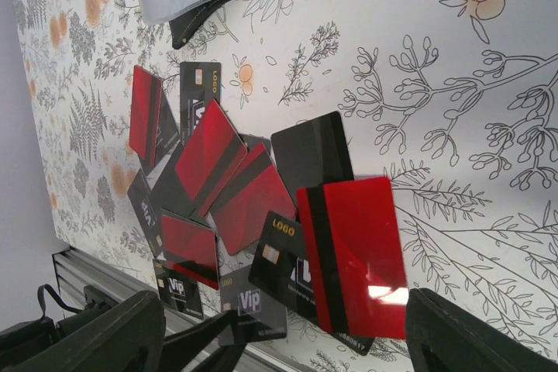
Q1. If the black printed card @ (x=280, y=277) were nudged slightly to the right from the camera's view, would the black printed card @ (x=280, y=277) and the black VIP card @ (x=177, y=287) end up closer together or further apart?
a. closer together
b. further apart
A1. b

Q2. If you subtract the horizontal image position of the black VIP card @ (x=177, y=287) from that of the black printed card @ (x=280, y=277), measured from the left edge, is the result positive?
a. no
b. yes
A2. b

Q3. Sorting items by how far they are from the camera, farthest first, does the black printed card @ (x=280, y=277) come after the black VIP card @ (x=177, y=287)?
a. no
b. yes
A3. b

